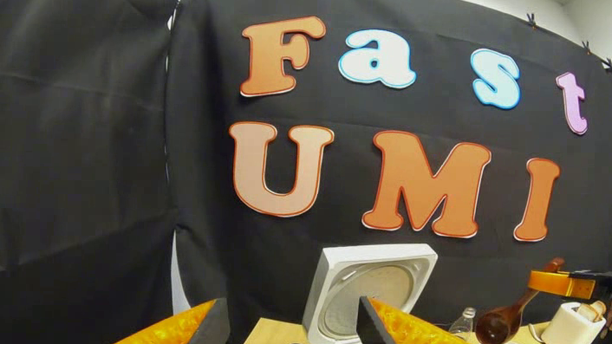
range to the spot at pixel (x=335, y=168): 0.775 meters
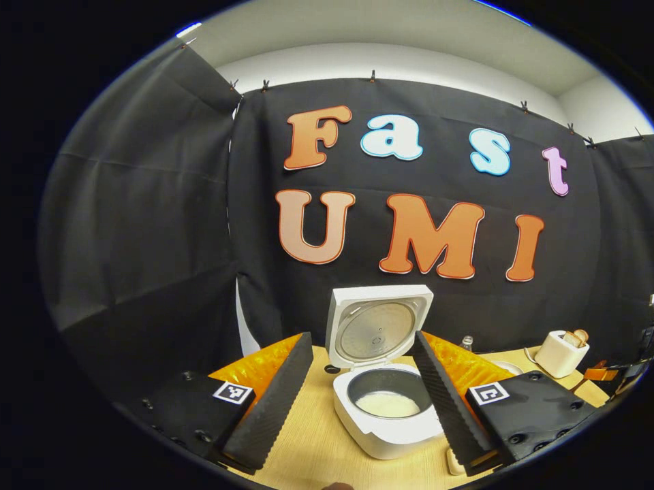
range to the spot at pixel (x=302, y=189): 0.817 meters
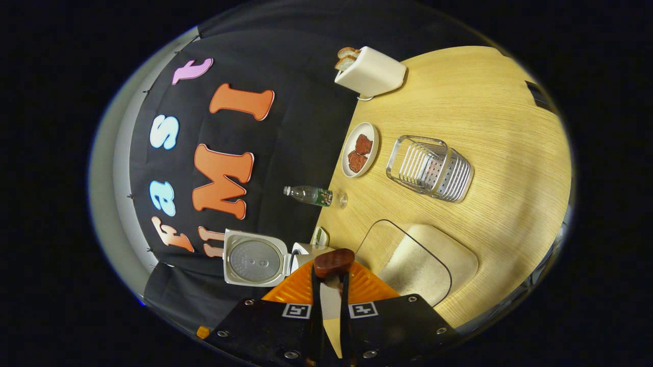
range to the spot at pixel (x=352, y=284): 0.088 meters
